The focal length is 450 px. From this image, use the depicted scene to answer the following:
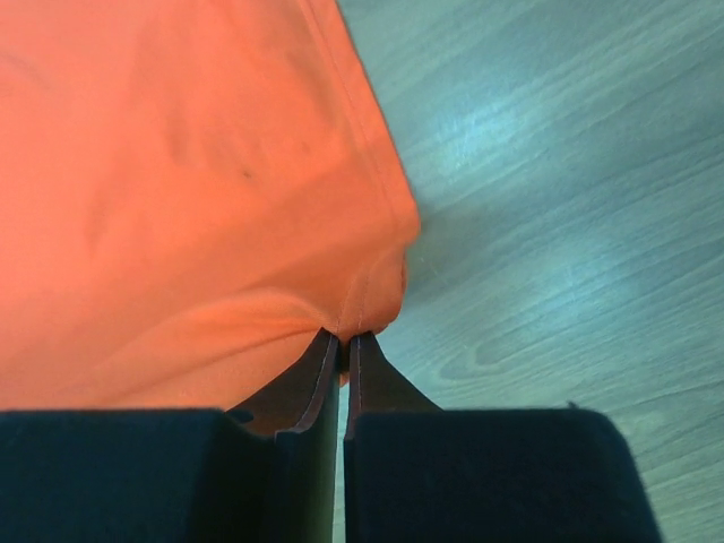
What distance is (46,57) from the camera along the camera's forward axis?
283 millimetres

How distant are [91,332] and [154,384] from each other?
6.0cm

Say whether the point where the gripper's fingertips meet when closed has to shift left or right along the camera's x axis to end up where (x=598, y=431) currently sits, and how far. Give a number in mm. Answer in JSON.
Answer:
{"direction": "right", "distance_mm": 24}

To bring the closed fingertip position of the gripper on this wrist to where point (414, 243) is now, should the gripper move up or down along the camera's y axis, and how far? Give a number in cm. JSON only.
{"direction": "up", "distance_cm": 3.7}

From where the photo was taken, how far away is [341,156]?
0.259 m

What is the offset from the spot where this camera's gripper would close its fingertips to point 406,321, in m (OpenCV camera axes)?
(0.031, 0.009, 0.121)

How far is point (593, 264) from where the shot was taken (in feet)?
0.796

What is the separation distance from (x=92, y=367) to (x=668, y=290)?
1.243 ft

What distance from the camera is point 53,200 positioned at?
0.302 meters

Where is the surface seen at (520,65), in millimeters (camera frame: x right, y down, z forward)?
(82, -110, 231)

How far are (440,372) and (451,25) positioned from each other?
0.196 meters

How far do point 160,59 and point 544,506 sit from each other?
0.312 m

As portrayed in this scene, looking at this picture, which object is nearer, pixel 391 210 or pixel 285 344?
pixel 391 210

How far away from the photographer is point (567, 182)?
9.35 inches

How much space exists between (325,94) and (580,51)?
0.137 m

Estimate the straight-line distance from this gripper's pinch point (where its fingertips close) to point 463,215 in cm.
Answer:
13.1

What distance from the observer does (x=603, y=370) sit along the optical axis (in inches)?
9.93

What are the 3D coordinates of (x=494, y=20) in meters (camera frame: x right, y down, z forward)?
(0.068, -0.132, 0.230)

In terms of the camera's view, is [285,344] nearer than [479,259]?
No

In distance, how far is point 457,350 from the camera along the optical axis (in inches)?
10.52

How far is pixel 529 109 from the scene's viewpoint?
9.23 inches

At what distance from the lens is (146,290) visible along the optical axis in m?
0.300

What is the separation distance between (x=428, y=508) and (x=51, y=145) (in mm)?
356

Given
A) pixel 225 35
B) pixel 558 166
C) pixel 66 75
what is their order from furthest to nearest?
pixel 66 75 → pixel 225 35 → pixel 558 166

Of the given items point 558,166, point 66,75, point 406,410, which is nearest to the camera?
point 406,410

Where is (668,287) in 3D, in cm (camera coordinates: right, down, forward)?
(16.4, 0.8, 23.7)
